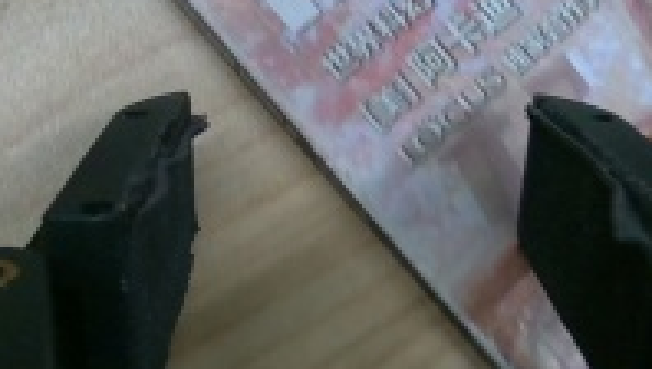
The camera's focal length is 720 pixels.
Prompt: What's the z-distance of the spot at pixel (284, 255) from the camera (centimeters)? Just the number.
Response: 11.1

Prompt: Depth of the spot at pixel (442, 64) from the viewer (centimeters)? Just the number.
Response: 11.8

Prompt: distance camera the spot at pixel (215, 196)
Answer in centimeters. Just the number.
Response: 11.0

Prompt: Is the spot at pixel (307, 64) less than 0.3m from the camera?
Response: yes

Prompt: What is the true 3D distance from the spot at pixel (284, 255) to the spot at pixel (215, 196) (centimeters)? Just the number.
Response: 1.4

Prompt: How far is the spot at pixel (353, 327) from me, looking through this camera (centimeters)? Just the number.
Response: 11.1

